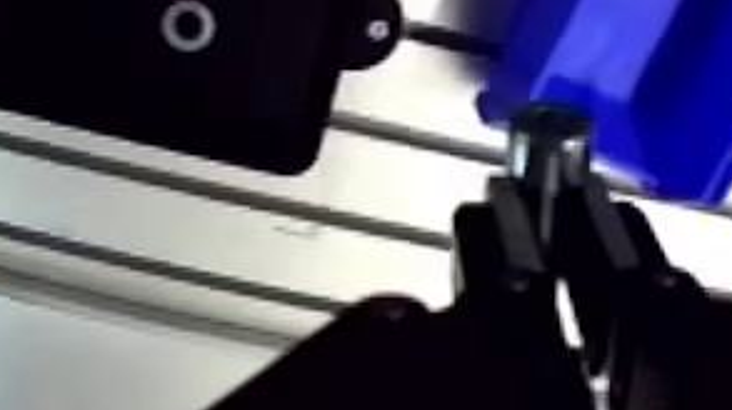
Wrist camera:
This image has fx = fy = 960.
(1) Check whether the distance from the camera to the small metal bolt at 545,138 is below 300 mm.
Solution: Yes.
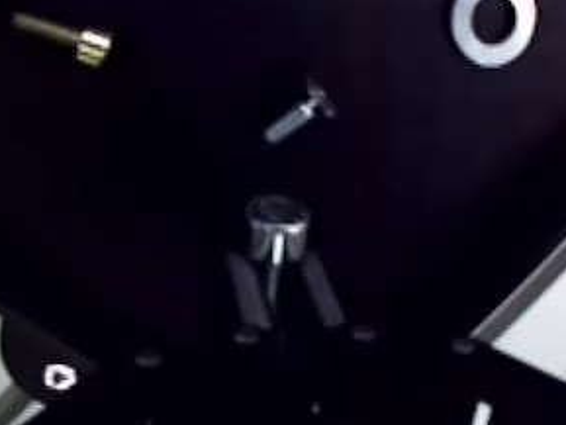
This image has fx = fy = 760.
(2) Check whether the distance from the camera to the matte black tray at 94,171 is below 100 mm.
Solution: No.
